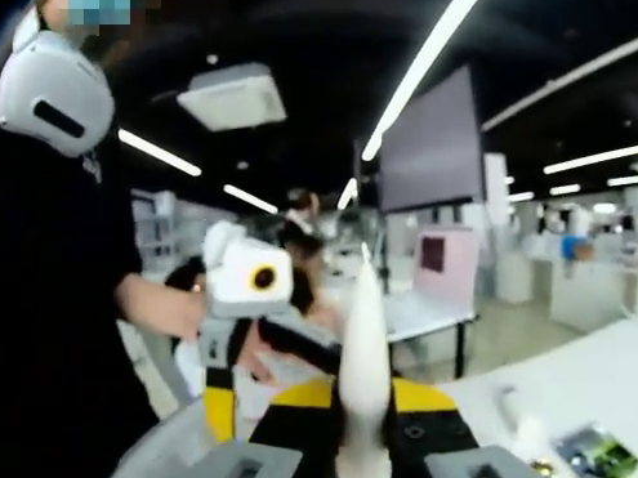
The distance between the lens and pixel (507, 312) is 2.76 metres.
The distance of pixel (268, 119) from pixel (571, 88) is about 3.54 metres.
Seen from the camera, pixel (530, 148) lies at a depth of 3.54 metres.
The actual distance between pixel (530, 148) and pixel (539, 162) is close to 0.79 metres.
Comparing pixel (590, 229) with pixel (571, 88), the object at greater depth is pixel (590, 229).
Measured from the camera, pixel (539, 162) is 3.96 metres away.
From the look of it, pixel (268, 119) is 2.83 metres from the camera.
Pixel (507, 312) and pixel (590, 229) sit about 2.28 metres from each other.
